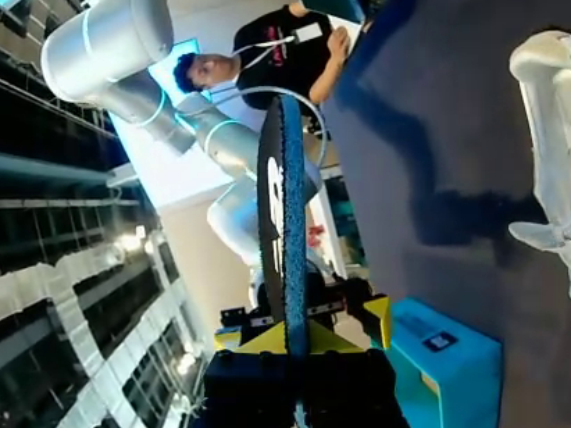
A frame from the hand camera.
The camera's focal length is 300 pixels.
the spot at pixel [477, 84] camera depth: 0.30 m
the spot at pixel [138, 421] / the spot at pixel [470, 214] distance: 6.03 m
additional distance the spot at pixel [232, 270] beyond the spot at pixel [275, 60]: 1.28 m
